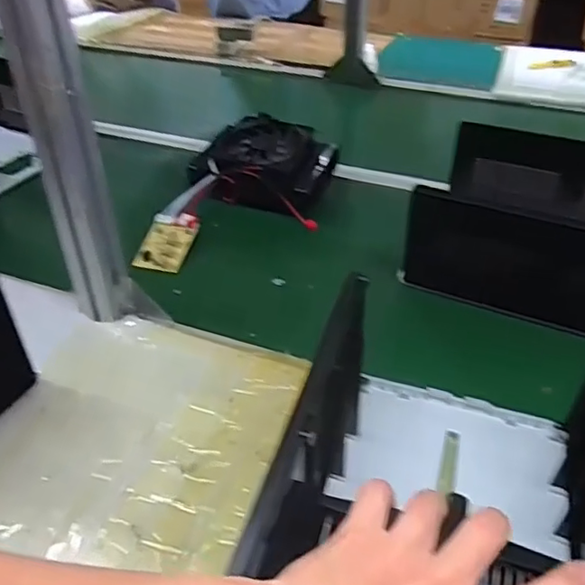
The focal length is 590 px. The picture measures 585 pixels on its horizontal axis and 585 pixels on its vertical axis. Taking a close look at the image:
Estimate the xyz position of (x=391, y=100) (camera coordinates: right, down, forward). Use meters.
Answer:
(0.210, -0.408, 1.239)

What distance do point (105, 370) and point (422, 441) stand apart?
30.8 cm

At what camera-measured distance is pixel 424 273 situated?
0.695 meters

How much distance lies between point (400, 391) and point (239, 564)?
0.920 feet

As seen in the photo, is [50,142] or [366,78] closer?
[50,142]

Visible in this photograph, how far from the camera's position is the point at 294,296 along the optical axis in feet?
2.307

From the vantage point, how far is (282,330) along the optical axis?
66.7 cm

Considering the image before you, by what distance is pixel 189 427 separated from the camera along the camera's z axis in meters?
0.533

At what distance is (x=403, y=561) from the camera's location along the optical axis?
27.5 centimetres

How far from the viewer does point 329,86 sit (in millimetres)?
1252

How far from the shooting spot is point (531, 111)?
3.860 ft

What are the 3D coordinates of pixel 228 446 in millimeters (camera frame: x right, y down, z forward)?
(-55, 134, 516)

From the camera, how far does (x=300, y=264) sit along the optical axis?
75.2 centimetres

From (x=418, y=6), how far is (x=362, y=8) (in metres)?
1.455

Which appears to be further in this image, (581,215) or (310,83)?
(310,83)

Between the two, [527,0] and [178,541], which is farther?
[527,0]

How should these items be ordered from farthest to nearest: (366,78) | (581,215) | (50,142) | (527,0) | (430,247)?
(527,0), (366,78), (581,215), (430,247), (50,142)

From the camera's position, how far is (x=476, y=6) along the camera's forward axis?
2311 millimetres

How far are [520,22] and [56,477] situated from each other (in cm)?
251.8

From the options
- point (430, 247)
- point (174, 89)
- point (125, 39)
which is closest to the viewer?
point (430, 247)

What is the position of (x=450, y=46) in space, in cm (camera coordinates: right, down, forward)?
(42.5, -66.5, 156.8)

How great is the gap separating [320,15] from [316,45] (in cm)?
83.3

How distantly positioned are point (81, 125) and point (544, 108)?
97.9 cm
